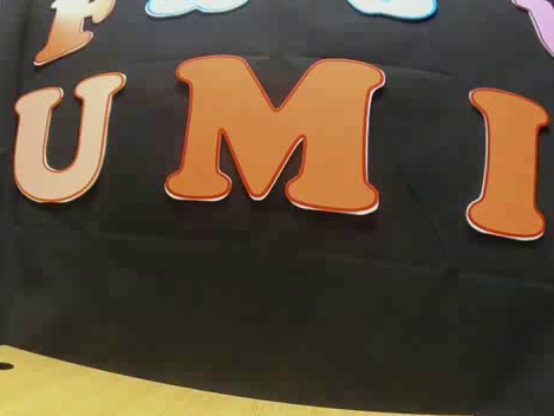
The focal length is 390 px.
Prompt: distance camera the spot at pixel (x=25, y=262)
Use meters.
Response: Around 0.742m.

Prompt: Tell me the distance from the viewpoint to the spot at pixel (x=344, y=333). Use meters.
Response: 0.627m, roughly.

Prompt: What's the depth to the spot at pixel (x=477, y=257) (meters)?
Response: The spot at pixel (x=477, y=257) sits about 0.613m away.

Prompt: how far between the spot at pixel (x=344, y=333) and the spot at pixel (x=227, y=375)
Use meters.
Response: About 0.233m apart.

Prompt: Find the depth of the spot at pixel (x=482, y=410). Use meters.
Response: Approximately 0.566m.

Prompt: Quick one: depth of the spot at pixel (x=115, y=275) (meters)?
Response: 0.707m, roughly.

